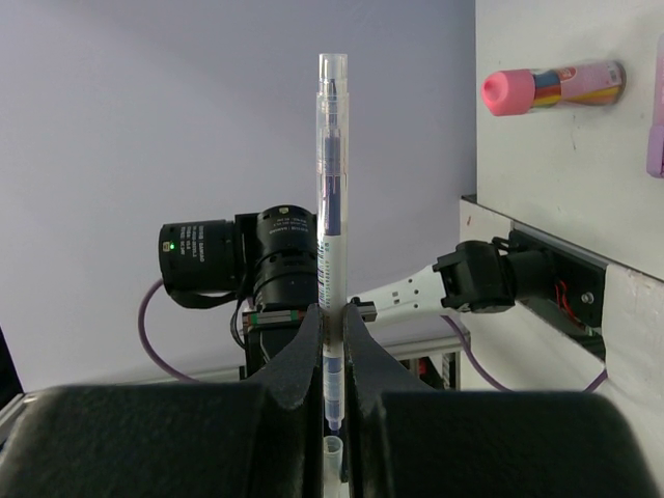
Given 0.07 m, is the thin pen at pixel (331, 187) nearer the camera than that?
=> nope
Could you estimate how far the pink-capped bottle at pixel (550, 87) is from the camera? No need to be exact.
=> 0.38 m
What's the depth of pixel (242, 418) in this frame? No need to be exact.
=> 0.03 m
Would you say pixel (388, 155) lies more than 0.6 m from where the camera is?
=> yep
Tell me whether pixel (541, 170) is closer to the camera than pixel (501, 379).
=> yep
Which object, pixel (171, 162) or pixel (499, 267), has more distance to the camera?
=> pixel (171, 162)
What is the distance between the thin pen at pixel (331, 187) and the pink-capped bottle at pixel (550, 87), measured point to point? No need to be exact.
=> 0.35 m
